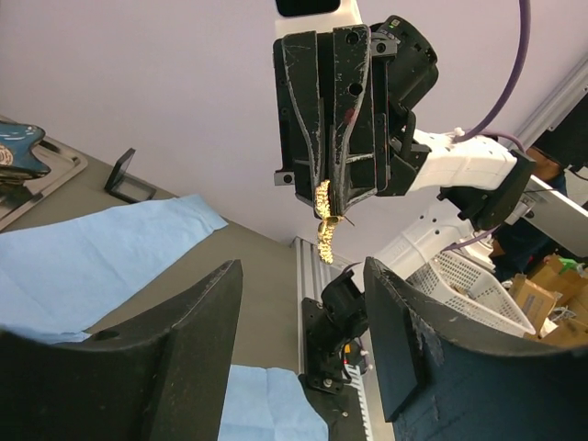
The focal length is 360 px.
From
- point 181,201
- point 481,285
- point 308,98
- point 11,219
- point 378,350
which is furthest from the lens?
point 481,285

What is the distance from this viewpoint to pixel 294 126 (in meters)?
0.232

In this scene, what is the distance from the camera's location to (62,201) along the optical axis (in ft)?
1.969

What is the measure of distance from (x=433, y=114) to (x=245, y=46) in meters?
0.399

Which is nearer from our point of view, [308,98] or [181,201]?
[308,98]

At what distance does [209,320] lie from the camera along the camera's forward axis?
10.0 cm

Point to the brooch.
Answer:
(322, 225)

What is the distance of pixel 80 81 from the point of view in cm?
70.0

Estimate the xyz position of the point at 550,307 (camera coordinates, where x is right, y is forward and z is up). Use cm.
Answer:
(189.6, 266.8, -64.8)

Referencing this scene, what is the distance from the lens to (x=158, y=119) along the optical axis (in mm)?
740

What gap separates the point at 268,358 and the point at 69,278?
0.313m

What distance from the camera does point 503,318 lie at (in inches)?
36.85

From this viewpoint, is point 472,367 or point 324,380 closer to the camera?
point 472,367

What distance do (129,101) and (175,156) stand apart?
14.0 centimetres

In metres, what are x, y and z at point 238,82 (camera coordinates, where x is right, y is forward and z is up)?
(-0.118, 0.704, 0.273)

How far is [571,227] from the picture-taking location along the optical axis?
90.1 centimetres

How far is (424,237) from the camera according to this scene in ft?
1.783
